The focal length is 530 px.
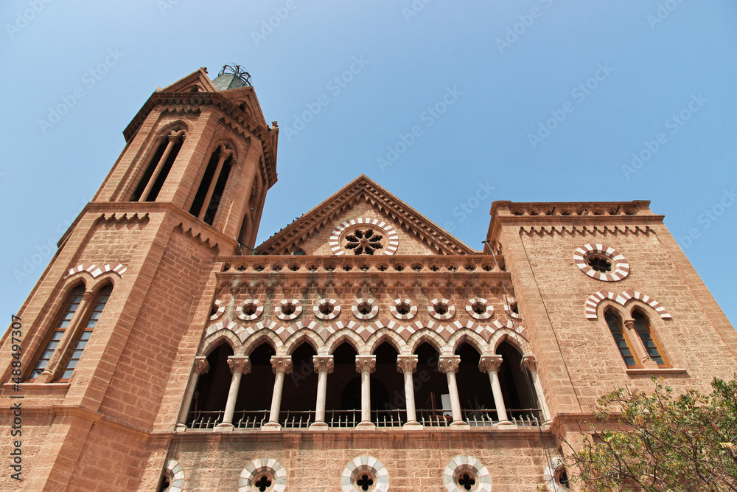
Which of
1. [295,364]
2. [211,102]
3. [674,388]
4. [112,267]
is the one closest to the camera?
[674,388]

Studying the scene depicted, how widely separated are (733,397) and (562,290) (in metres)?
5.72

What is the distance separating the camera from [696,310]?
1438 cm

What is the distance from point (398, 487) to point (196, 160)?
13.2 meters

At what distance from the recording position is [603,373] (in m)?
12.9

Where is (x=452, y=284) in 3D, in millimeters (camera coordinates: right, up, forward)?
(2543, -1155, 16047)

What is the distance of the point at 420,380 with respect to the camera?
55.8 feet

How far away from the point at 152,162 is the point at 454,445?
1482 cm

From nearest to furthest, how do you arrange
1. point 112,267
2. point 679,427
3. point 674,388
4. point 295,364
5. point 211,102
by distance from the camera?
point 679,427
point 674,388
point 112,267
point 295,364
point 211,102

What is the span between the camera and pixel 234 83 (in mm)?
26172

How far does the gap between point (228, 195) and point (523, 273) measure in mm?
11034

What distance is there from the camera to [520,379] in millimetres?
15719

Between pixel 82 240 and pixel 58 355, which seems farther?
pixel 82 240

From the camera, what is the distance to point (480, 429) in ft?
40.9

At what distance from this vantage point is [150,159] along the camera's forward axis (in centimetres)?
1970

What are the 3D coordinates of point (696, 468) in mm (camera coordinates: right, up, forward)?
(5407, -3673, 8789)

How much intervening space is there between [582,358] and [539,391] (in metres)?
1.36

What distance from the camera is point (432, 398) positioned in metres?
14.2

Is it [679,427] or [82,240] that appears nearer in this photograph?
[679,427]

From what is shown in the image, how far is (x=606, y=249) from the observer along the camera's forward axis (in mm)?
16297

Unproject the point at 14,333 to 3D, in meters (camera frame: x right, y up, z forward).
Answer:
(-8.73, -2.16, 13.12)

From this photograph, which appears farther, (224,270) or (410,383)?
(224,270)

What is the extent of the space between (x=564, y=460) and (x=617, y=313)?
4.82m
